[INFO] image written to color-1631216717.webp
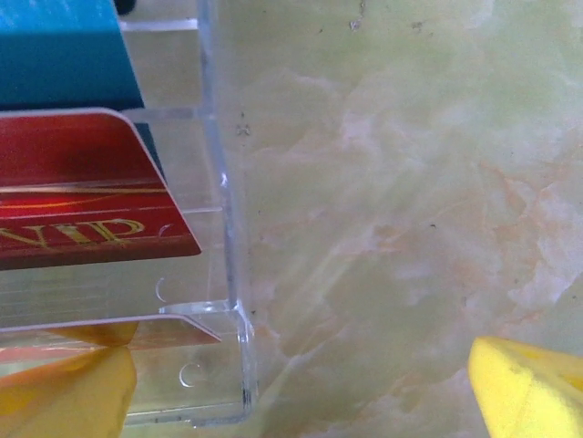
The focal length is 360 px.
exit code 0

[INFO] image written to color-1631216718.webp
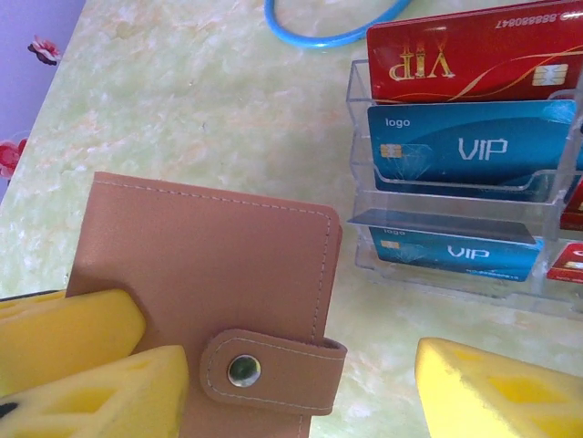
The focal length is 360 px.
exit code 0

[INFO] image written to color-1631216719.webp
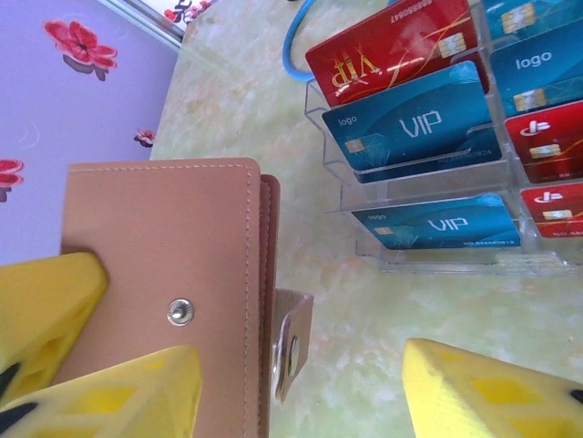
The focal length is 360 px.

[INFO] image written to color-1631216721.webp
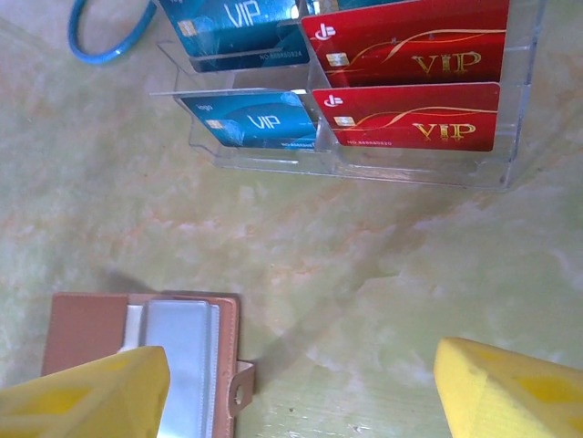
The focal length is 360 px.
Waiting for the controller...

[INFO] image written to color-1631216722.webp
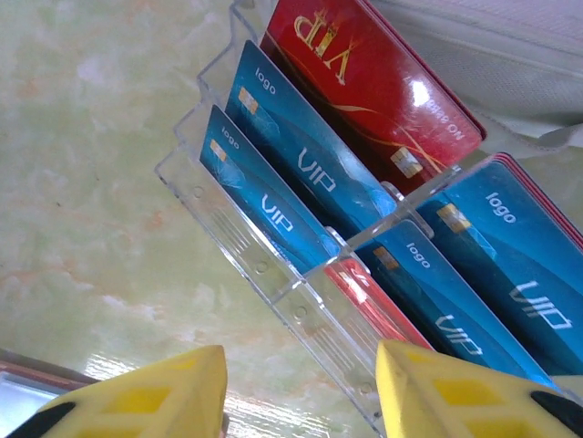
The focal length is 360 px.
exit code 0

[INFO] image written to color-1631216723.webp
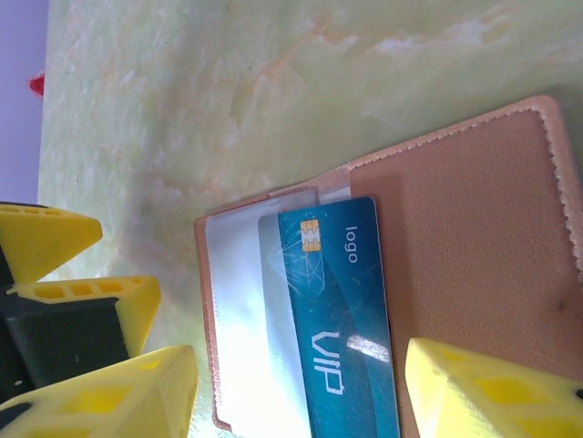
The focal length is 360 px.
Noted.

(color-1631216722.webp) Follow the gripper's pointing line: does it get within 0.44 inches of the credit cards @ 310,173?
No
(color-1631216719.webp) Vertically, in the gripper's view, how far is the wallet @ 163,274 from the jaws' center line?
Estimate: 0.2 inches up.
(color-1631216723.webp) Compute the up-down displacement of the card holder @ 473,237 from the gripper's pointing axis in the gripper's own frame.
Just 1.0 inches up.
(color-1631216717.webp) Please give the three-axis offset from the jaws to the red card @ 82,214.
Travel 1.9 inches to the left, 1.6 inches up and 0.1 inches forward.
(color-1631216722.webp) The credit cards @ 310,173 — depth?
About 6.1 inches.
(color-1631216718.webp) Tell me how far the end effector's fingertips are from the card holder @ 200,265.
About 1.6 inches.
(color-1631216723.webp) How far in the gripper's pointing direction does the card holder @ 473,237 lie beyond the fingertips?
The card holder @ 473,237: 0.8 inches.
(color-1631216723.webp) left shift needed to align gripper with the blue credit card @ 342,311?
No
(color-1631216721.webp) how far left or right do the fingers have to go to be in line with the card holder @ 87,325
Around 6.5 inches to the left.
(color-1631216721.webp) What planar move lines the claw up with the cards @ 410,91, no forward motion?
Approximately 2.0 inches to the right and 2.3 inches up.
